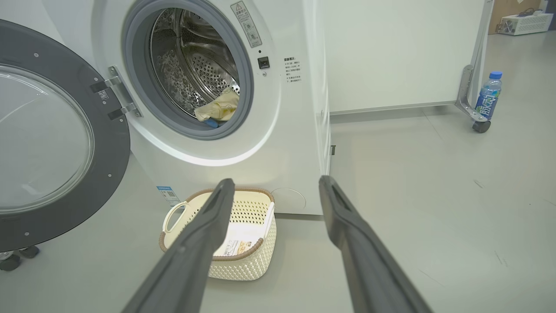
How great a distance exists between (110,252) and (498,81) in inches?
64.21

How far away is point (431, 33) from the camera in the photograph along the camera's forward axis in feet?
2.820

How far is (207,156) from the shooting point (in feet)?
2.089

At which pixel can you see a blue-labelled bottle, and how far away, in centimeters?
[488, 95], 88.1 centimeters

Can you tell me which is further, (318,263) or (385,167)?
(385,167)

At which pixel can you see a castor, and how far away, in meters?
(478, 126), 0.873 meters

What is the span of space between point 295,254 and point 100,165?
21.92 inches

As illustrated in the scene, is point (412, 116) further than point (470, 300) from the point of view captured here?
Yes

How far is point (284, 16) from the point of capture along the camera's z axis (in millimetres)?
370

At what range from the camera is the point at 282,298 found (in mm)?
497

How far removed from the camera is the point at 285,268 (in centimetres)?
55.7

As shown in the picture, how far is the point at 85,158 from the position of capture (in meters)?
0.502

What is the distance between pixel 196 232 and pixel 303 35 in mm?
396

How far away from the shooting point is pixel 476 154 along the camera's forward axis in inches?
30.13

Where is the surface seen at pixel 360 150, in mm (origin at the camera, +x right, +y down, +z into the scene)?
(357, -18, 925)

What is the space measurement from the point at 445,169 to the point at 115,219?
1272 mm

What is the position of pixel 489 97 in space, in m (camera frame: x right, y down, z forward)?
(0.905, -0.242, 0.882)

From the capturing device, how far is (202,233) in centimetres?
7.5

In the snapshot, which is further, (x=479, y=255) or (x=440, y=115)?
(x=440, y=115)
